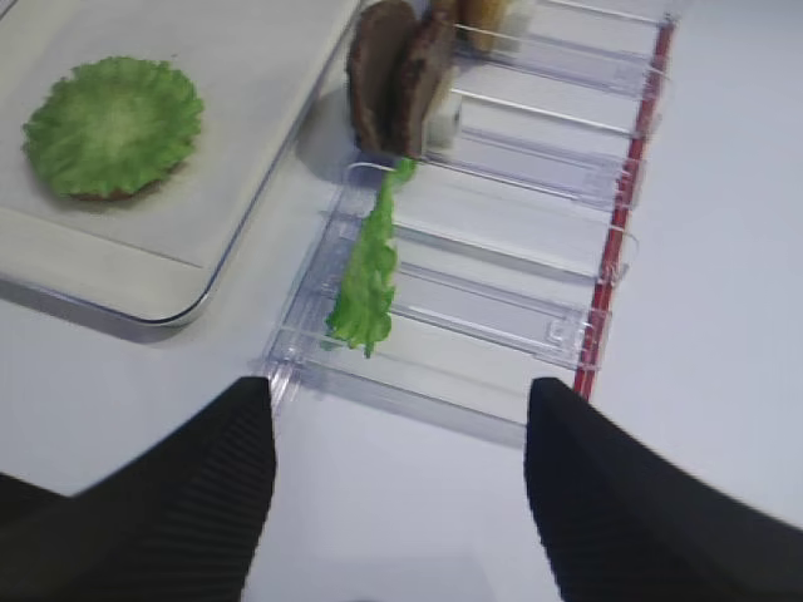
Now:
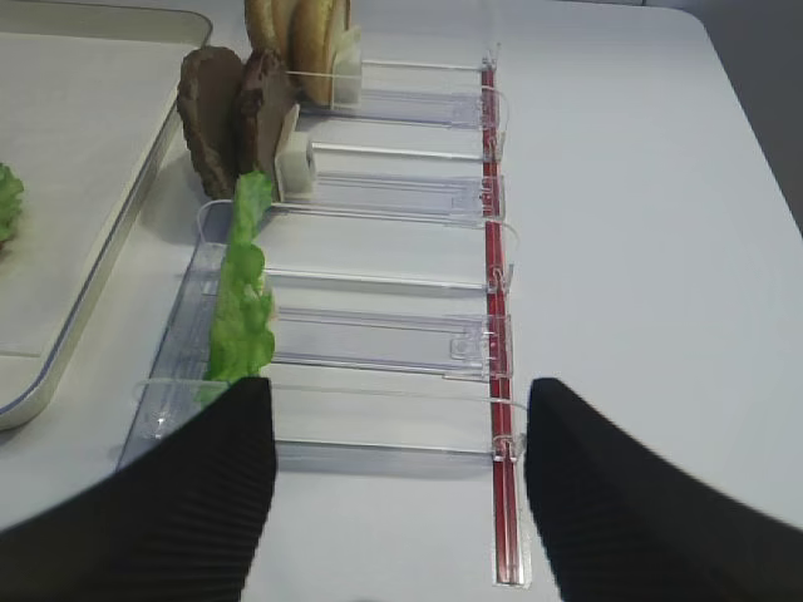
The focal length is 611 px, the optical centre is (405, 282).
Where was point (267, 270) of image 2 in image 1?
[398, 224]
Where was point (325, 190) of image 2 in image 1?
[466, 145]
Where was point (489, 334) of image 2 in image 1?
[587, 326]
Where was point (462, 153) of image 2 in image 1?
[612, 124]
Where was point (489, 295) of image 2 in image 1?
[598, 285]
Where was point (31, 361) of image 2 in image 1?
[197, 271]
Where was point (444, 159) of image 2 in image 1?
[591, 130]
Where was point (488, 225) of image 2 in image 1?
[617, 210]
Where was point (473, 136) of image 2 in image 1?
[629, 105]
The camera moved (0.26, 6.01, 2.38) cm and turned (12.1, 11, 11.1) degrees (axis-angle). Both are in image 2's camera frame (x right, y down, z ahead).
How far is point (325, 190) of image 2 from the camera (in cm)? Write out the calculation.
In image 1: (466, 145)
Lens distortion: small
Corrected for the turn = (466, 145) rotated by (-12.1, -11, -11.1) degrees = (334, 278)
Disparity in y = 278 − 190 = 88 px
Pixels from centre = 278 − 282 = -4 px
Depth = (focal length × move down − pixels from centre × move ahead) ÷ disparity = (611 × 6.01 − (-4) × 2.38) ÷ 88 = (3672.11 − (-9.52)) ÷ 88 = 3681.63 ÷ 88 = 41.8 cm
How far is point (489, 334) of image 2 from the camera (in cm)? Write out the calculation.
In image 1: (587, 326)
Lens distortion: small
Corrected for the turn = (587, 326) rotated by (-12.1, -11, -11.1) degrees = (486, 430)
Disparity in y = 430 − 334 = 96 px
Pixels from centre = 430 − 282 = 148 px
Depth = (focal length × move down − pixels from centre × move ahead) ÷ disparity = (611 × 6.01 − 148 × 2.38) ÷ 96 = (3672.11 − 352.24) ÷ 96 = 3319.87 ÷ 96 = 34.6 cm
